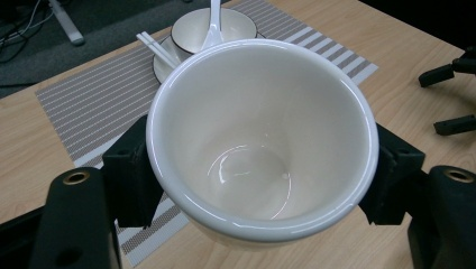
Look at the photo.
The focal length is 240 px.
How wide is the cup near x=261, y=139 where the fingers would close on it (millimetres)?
Around 74 millimetres across.
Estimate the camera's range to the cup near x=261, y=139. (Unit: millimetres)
I'd say 129 millimetres.
